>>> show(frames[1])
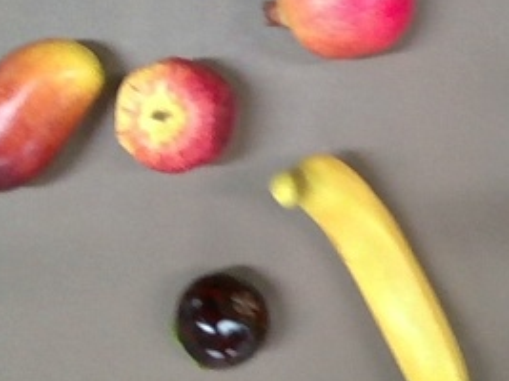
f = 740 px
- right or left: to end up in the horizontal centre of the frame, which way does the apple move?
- Right.
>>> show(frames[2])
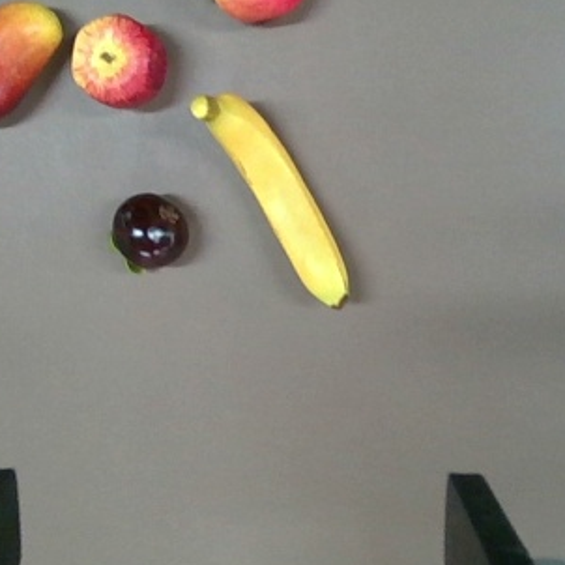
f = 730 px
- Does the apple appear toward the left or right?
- Left.
